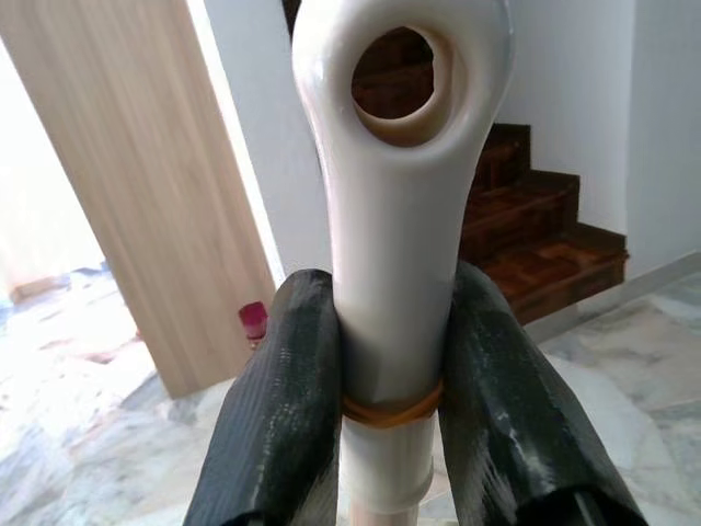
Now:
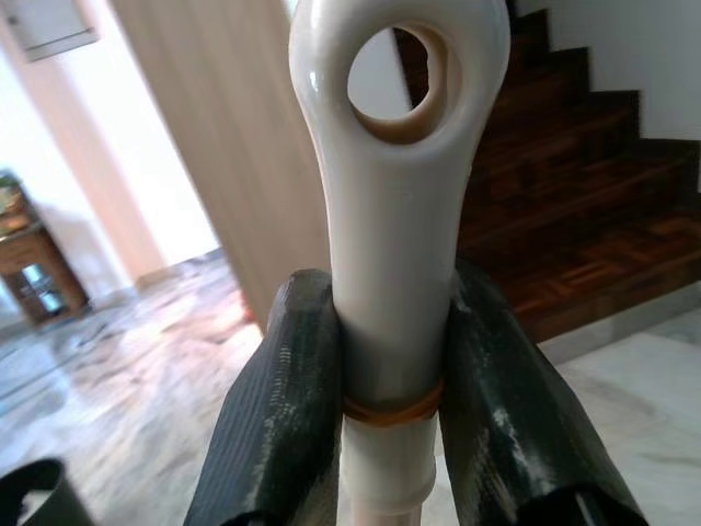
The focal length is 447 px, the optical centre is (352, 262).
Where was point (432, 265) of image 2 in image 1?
on the gripper
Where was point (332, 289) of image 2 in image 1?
on the gripper
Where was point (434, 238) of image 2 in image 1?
on the gripper
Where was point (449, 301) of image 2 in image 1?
on the gripper
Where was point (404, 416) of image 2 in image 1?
on the gripper
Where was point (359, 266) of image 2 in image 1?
moved
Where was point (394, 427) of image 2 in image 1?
on the gripper
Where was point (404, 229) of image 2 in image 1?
moved
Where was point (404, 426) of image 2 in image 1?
on the gripper
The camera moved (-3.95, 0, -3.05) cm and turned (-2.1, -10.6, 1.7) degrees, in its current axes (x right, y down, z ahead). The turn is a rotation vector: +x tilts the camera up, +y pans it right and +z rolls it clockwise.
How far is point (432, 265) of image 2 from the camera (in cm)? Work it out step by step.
Match in image 1: it moves with the camera, so can't triangulate
Depth by eye ≈ 6.7 cm
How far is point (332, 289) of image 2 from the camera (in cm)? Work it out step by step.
Match in image 1: it moves with the camera, so can't triangulate
Depth by eye ≈ 7.7 cm
